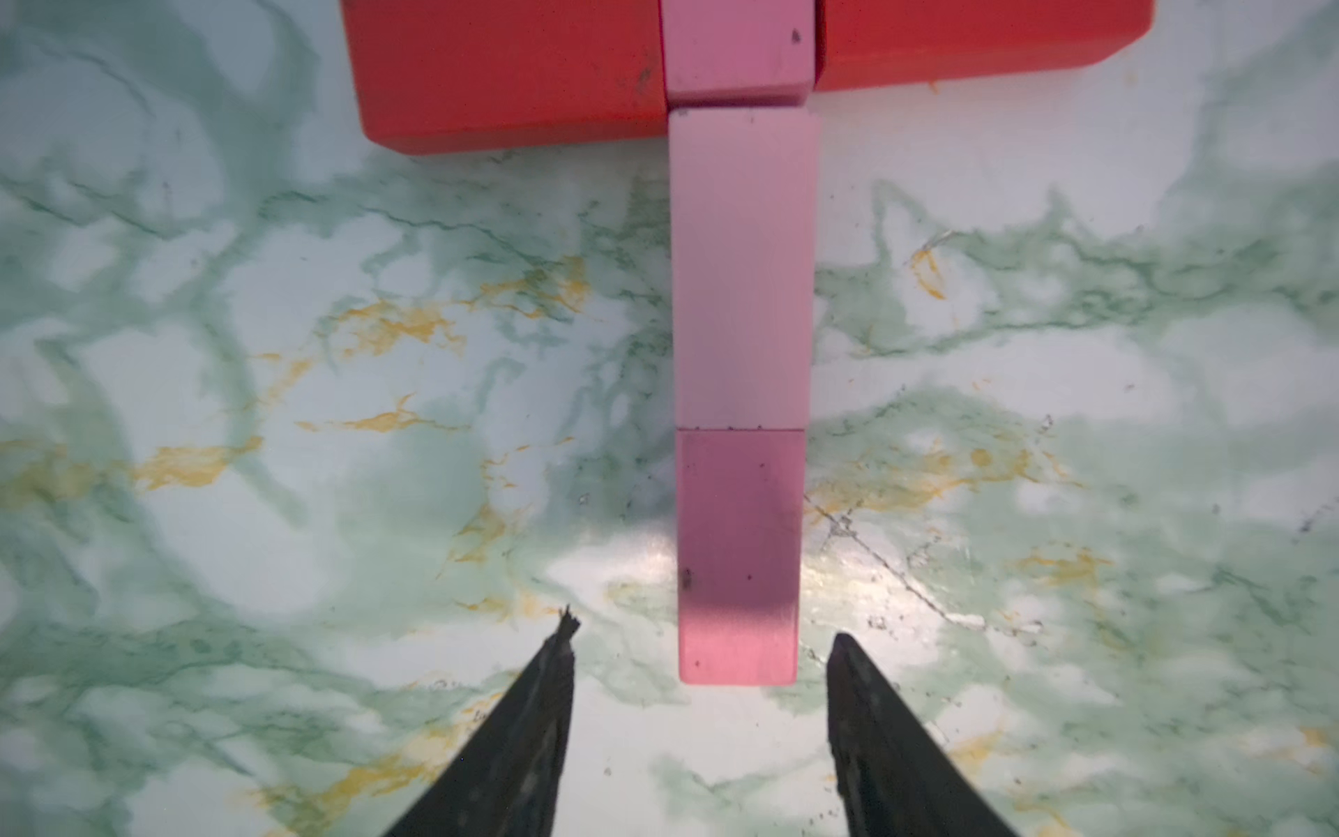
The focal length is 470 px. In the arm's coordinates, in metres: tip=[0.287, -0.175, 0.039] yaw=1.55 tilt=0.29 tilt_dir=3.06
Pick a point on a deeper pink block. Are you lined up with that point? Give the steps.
Deeper pink block: at (738, 552)
Going straight down, the gripper lands at: (690, 615)
Error right in the picture ~ 0.011 m
Error up in the picture ~ 0.015 m
Picture right, in the arm's axes = (cos(yaw), sin(yaw)) = (cos(1.55), sin(1.55)) = (0.021, 1.000)
Picture up, in the arm's axes = (-sin(yaw), cos(yaw)) = (-1.000, 0.021)
Move = error right * picture right + error up * picture up = 0.011 * (0.021, 1.000) + 0.015 * (-1.000, 0.021) = (-0.015, 0.011) m
Target = tip + move = (0.287, -0.175) + (-0.015, 0.011) = (0.272, -0.164) m
Distance to move = sqrt((-0.015)**2 + 0.011**2) = 0.019 m
Lined up (within 0.02 m)? 0.019 < 0.02, so yes
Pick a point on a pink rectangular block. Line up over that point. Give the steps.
Pink rectangular block: at (734, 49)
Going straight down, the gripper lands at: (690, 615)
Error right in the picture ~ 0.009 m
Error up in the picture ~ 0.111 m
Picture right, in the arm's axes = (cos(yaw), sin(yaw)) = (cos(1.55), sin(1.55)) = (0.021, 1.000)
Picture up, in the arm's axes = (-sin(yaw), cos(yaw)) = (-1.000, 0.021)
Move = error right * picture right + error up * picture up = 0.009 * (0.021, 1.000) + 0.111 * (-1.000, 0.021) = (-0.111, 0.011) m
Target = tip + move = (0.287, -0.175) + (-0.111, 0.011) = (0.176, -0.164) m
Distance to move = sqrt((-0.111)**2 + 0.011**2) = 0.112 m
Already lined up (within 0.02 m)? 0.112 >= 0.02, so no
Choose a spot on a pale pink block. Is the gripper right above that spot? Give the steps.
Pale pink block: at (738, 269)
Going straight down, the gripper lands at: (690, 615)
Error right in the picture ~ 0.010 m
Error up in the picture ~ 0.073 m
Picture right, in the arm's axes = (cos(yaw), sin(yaw)) = (cos(1.55), sin(1.55)) = (0.021, 1.000)
Picture up, in the arm's axes = (-sin(yaw), cos(yaw)) = (-1.000, 0.021)
Move = error right * picture right + error up * picture up = 0.010 * (0.021, 1.000) + 0.073 * (-1.000, 0.021) = (-0.073, 0.012) m
Target = tip + move = (0.287, -0.175) + (-0.073, 0.012) = (0.214, -0.163) m
Distance to move = sqrt((-0.073)**2 + 0.012**2) = 0.074 m
Lined up (within 0.02 m)? 0.074 >= 0.02, so no
